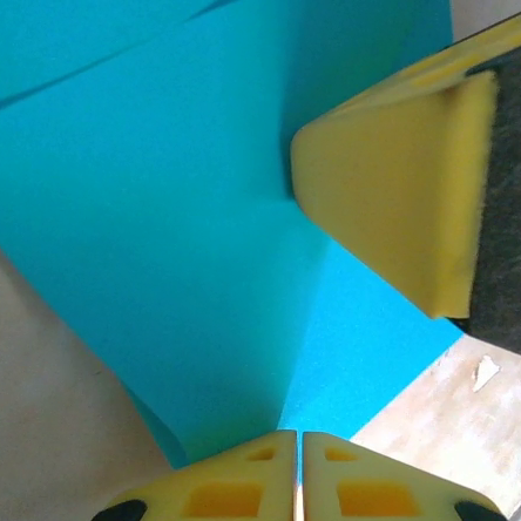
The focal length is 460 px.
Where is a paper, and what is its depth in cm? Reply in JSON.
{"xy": [130, 187], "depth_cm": 6.9}
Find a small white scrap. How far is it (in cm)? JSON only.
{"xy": [487, 369], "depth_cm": 15.9}
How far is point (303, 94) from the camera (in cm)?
8.4
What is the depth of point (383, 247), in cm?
7.1
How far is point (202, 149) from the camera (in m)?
0.075
